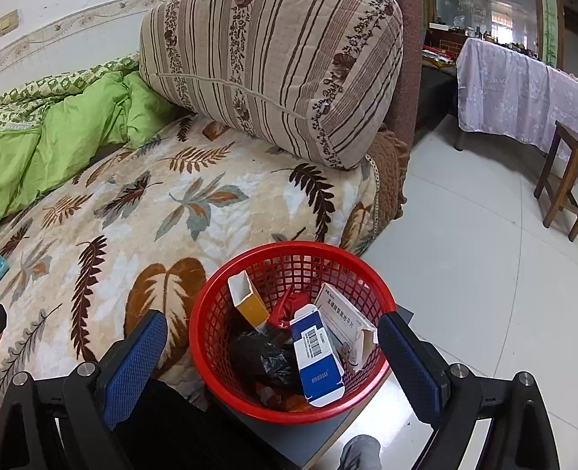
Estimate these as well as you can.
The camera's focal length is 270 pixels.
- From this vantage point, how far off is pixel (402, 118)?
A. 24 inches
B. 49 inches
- A. 24 inches
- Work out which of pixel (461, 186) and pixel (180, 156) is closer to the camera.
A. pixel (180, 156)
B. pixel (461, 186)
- A. pixel (180, 156)
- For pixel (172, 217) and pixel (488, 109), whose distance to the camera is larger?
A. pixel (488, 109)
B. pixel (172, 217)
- A. pixel (488, 109)
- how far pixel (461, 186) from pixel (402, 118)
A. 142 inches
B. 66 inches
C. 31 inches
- C. 31 inches
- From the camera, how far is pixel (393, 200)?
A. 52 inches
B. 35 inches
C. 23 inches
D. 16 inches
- C. 23 inches
